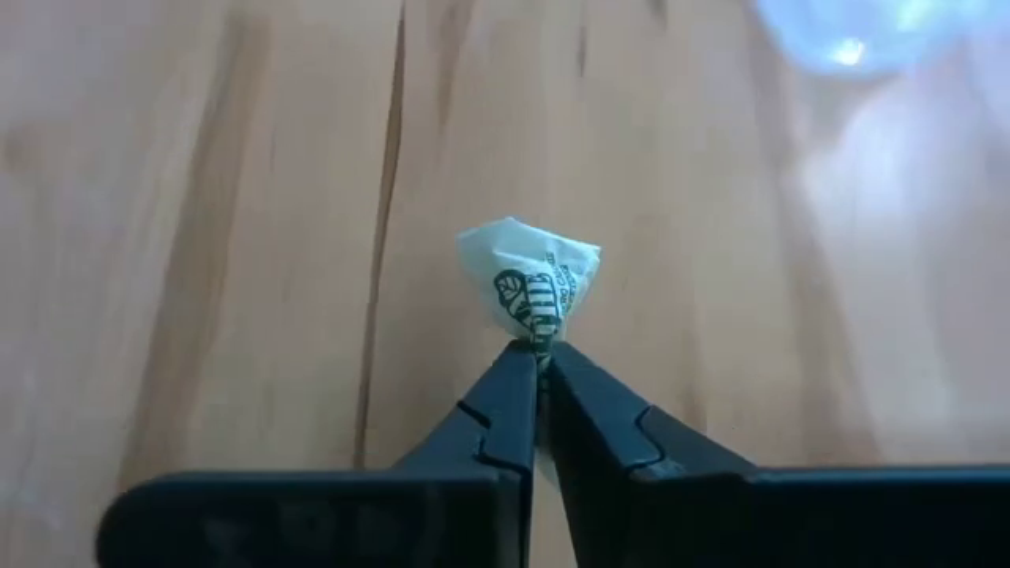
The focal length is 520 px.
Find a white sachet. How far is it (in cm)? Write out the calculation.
Pixel: (531, 267)
Edge pixels: (458, 250), (571, 309)
Size in the image = √((571 − 458)² + (309 − 250)²) = 127 px
Actual size ≈ 2.8 cm
Depth = focal length × actual size ÷ size in the image = 520 × 2.8 ÷ 127 = 11.5 cm
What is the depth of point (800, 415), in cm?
14.2
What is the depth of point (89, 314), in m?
0.106
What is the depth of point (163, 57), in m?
0.126
